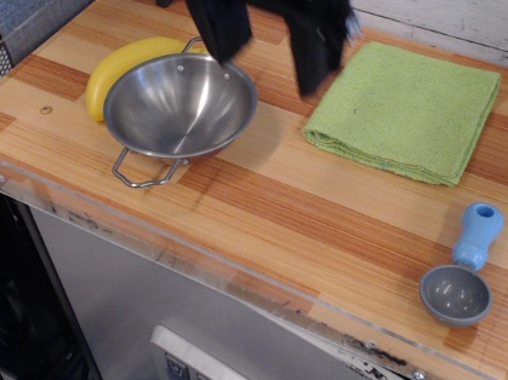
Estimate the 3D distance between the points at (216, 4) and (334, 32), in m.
0.071
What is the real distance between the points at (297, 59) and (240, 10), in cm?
6.0
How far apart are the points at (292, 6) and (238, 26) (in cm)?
6.1
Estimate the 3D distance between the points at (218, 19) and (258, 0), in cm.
3.5
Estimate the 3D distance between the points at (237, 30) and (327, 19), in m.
0.077
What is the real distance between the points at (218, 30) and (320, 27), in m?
0.073
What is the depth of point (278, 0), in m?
0.330
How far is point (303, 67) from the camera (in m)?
0.334
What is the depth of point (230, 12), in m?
0.370
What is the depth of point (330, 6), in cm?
31.5
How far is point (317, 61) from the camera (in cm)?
32.6
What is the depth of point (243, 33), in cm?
38.4
